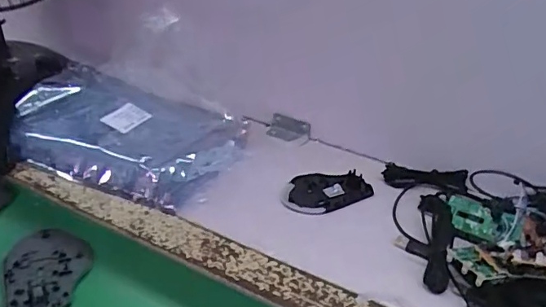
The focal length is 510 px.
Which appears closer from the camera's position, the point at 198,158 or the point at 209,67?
the point at 198,158

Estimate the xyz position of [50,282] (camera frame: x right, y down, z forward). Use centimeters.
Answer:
(-19.9, 11.5, 46.0)

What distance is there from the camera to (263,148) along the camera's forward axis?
687mm

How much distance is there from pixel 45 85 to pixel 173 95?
7.04 inches

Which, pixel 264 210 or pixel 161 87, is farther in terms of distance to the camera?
pixel 161 87

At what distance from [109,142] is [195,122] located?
11.1cm

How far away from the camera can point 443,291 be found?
465 mm

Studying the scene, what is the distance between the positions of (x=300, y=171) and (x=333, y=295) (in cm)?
20.9

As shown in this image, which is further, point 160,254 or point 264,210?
point 264,210

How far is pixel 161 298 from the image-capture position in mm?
447

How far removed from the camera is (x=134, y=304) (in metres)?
0.438

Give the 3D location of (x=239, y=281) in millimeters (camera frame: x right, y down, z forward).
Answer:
(-31, 118, 470)

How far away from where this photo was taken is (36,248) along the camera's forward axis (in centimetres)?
49.4

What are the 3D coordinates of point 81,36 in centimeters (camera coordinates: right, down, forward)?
(-32.7, -20.1, 87.8)

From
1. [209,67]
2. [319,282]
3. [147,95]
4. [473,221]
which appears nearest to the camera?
[319,282]

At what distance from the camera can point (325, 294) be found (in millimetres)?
458

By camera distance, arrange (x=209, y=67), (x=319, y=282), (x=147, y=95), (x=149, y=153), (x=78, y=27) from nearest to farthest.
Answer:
(x=319, y=282), (x=149, y=153), (x=147, y=95), (x=209, y=67), (x=78, y=27)

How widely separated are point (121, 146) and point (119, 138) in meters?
0.015

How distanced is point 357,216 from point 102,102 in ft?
1.228

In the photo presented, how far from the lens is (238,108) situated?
810mm

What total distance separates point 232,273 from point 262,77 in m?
0.352

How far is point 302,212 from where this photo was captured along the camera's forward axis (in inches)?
23.01

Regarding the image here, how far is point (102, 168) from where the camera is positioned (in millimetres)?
594
